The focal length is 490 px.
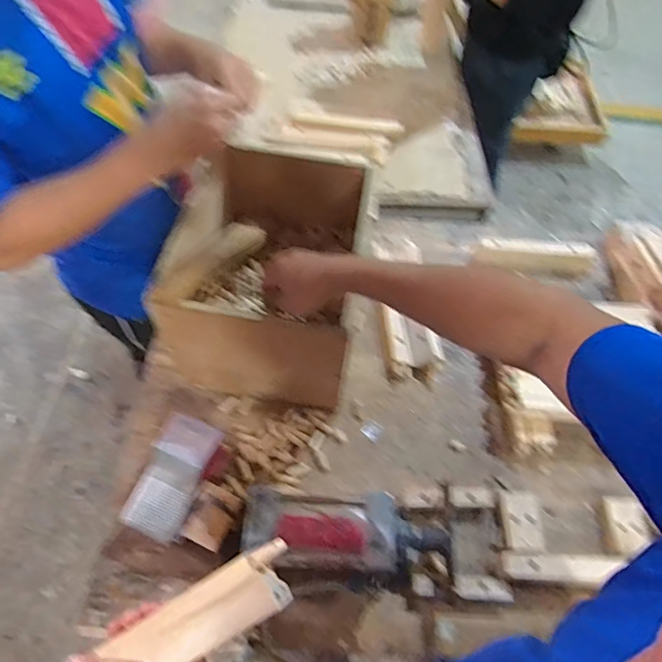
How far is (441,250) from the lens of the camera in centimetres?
99.8

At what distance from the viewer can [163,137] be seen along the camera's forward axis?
564mm

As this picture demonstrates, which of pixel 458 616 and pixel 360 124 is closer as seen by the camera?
pixel 458 616

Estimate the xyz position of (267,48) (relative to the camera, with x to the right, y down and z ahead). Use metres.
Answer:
(-0.182, -0.814, 1.403)

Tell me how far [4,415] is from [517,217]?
86.01 inches

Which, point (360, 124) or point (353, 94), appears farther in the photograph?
point (353, 94)

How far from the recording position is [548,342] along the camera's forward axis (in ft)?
1.373

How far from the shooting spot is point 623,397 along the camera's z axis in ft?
1.163

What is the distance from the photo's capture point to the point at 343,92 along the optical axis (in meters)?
1.255

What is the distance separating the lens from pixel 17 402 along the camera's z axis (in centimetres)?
160.2

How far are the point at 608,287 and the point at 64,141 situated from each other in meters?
0.951

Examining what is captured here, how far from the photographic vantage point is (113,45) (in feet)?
2.068

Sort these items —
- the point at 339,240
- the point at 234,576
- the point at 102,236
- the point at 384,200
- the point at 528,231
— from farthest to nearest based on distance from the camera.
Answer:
1. the point at 528,231
2. the point at 384,200
3. the point at 339,240
4. the point at 102,236
5. the point at 234,576

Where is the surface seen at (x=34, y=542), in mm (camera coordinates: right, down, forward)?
(-848, 604, 1391)

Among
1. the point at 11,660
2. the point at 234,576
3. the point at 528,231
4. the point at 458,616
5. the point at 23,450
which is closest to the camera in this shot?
the point at 234,576

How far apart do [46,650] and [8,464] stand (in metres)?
0.536

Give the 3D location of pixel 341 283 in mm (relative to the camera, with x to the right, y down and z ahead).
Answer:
(12, -53, 544)

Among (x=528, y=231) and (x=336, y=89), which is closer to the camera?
(x=336, y=89)

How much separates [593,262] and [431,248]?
0.312 meters

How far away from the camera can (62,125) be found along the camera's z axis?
0.582 m

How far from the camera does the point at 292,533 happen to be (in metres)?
0.600

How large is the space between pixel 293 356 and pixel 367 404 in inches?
8.12

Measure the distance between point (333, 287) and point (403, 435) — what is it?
1.107ft
